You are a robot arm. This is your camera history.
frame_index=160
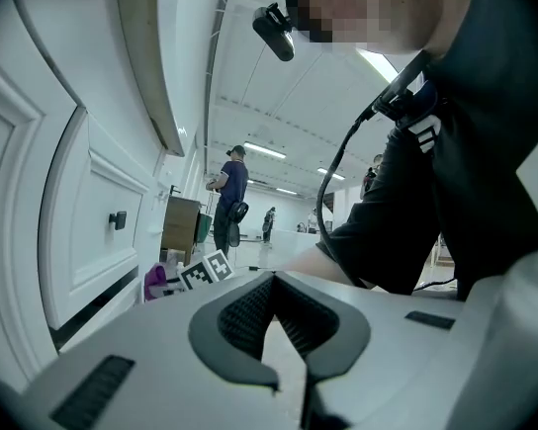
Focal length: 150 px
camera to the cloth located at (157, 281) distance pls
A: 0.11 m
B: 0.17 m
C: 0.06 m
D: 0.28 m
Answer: D
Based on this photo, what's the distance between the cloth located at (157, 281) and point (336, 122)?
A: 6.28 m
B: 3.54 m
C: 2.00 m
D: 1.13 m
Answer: B
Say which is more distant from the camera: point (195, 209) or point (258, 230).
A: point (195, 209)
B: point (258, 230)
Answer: B
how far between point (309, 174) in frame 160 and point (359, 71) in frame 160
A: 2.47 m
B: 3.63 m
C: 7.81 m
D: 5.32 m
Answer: B
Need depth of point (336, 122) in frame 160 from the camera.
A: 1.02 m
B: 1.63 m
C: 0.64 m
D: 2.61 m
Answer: D
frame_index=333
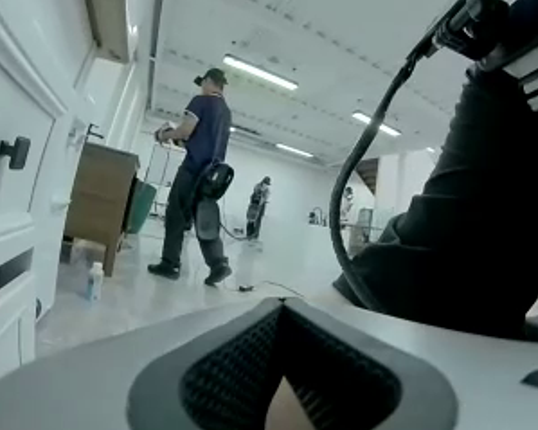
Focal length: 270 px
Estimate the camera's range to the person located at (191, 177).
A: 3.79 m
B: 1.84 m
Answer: B
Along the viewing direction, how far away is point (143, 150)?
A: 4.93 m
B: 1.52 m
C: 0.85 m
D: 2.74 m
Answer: A
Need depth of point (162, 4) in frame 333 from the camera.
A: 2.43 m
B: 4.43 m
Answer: A
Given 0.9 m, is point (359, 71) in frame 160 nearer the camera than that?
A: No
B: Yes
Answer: A
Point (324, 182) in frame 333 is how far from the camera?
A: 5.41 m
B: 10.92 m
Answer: A
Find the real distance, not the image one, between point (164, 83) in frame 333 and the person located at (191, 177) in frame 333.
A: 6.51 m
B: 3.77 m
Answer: B
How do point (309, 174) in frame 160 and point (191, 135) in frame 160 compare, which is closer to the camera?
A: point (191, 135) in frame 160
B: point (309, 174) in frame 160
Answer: A
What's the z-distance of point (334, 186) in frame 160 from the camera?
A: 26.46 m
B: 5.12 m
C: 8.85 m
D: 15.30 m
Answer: B
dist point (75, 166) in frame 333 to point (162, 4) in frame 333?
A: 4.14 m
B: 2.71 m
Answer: B
